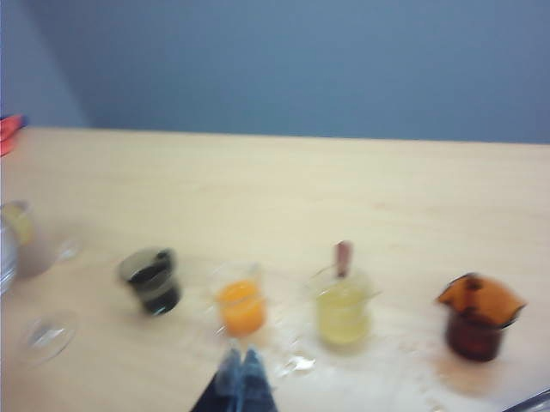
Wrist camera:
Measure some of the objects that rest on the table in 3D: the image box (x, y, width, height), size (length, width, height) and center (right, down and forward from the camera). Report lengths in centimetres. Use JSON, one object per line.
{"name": "brown glass cup", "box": [445, 310, 65, 51], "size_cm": [4.4, 1.4, 5.4], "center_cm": [17.8, 12.1, 35.2]}
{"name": "glass of orange juice", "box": [211, 263, 55, 74], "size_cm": [11.7, 6.3, 4.2], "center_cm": [-4.5, 9.4, 46.0]}
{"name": "dark tinted glass cup", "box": [119, 248, 62, 67], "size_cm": [6.1, 5.9, 5.6], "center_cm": [-14.3, 9.2, 47.8]}

